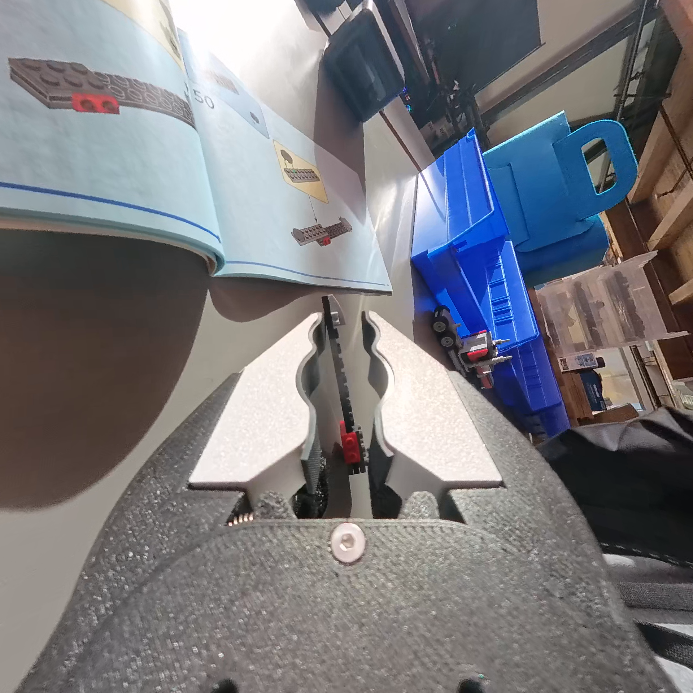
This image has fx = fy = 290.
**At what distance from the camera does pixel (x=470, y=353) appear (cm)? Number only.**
36.3

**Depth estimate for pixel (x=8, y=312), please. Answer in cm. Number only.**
7.8

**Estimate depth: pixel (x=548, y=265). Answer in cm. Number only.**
65.4

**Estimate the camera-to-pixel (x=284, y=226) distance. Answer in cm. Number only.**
17.5

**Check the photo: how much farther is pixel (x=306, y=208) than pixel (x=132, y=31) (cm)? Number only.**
11.1

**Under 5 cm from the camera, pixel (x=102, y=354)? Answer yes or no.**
No.

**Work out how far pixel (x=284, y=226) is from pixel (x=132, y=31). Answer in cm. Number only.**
9.2

